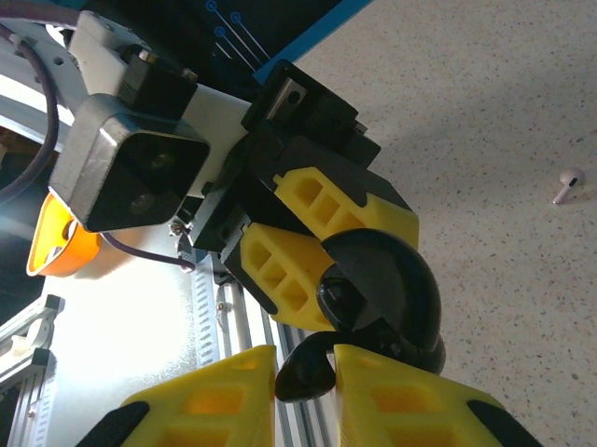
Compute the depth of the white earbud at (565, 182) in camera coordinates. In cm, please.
29.7
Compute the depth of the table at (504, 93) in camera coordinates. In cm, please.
37.4
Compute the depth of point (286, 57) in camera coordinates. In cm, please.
66.3
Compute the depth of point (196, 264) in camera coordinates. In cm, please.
53.8
